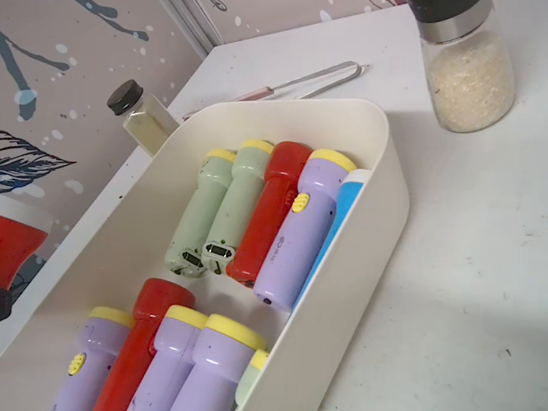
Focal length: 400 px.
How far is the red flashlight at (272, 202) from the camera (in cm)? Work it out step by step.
Real size ≈ 12.2 cm
Edge pixels: (241, 282), (296, 142)
Size in pixels = sqrt((296 - 241)^2 + (282 - 142)^2) = 150 px
Distance = focal length * real size / size in pixels = 400 * 12.2 / 150 = 32.5 cm
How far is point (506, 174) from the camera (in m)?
0.29
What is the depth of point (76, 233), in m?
0.57
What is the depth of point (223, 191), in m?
0.39
